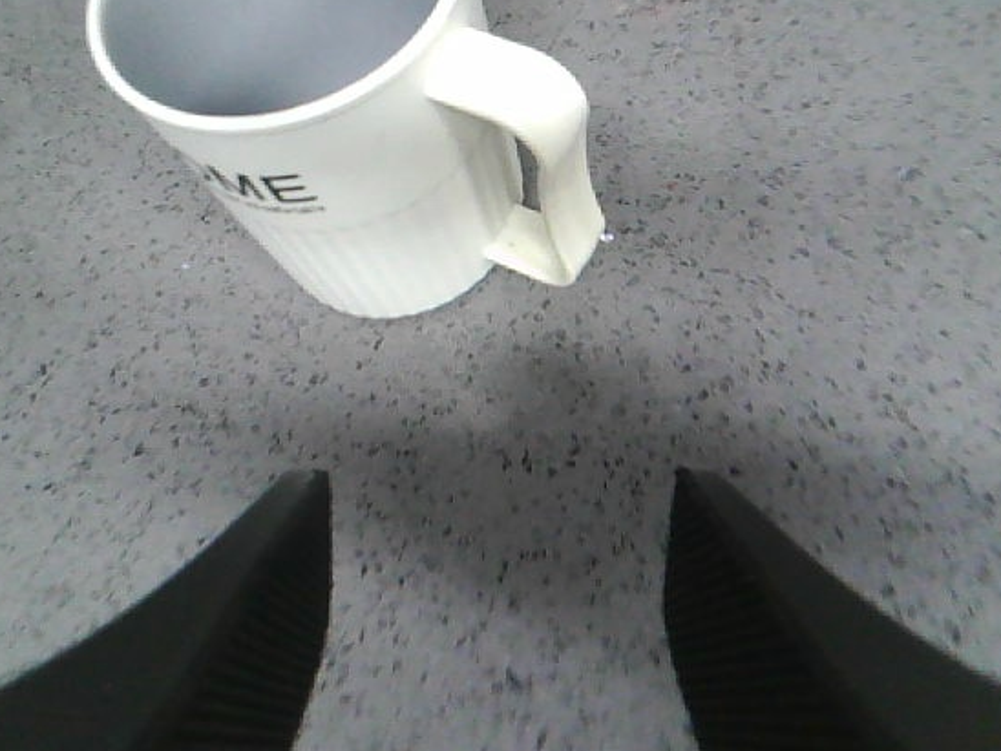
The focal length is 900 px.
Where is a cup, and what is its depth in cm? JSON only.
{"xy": [302, 44], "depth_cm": 23.4}
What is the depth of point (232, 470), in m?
0.247
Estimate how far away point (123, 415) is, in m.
0.260
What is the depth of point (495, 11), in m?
0.298
